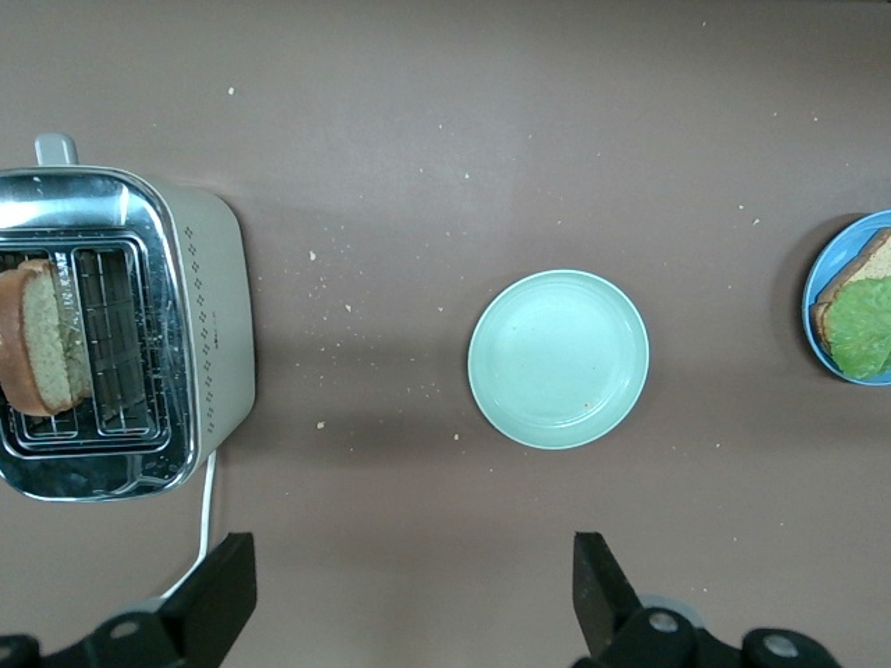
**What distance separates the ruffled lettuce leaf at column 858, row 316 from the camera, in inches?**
22.8 in, roughly.

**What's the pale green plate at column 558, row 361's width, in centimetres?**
Something like 19.7 cm.

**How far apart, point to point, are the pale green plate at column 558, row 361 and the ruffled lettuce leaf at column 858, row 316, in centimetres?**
The distance is about 32.5 cm.

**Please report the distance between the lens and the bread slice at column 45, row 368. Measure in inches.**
Estimated at 14.0 in.

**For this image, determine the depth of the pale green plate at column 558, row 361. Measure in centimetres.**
It's 60.1 cm away.

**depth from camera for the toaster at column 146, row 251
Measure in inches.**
Close to 14.9 in.

